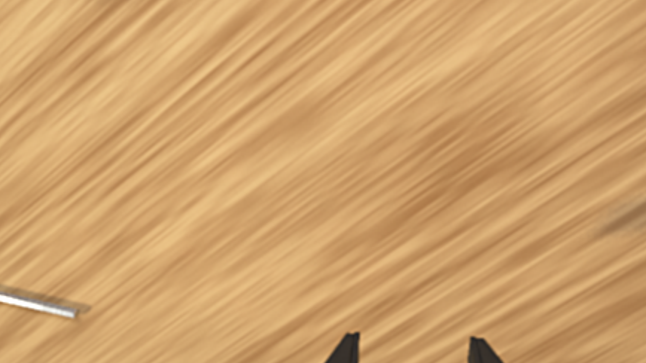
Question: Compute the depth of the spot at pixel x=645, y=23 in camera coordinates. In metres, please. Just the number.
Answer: 0.155

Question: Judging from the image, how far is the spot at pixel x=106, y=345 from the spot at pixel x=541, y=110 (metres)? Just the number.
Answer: 0.191

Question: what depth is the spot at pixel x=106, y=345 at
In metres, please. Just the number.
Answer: 0.226

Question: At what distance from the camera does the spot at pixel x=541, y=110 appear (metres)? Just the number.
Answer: 0.168

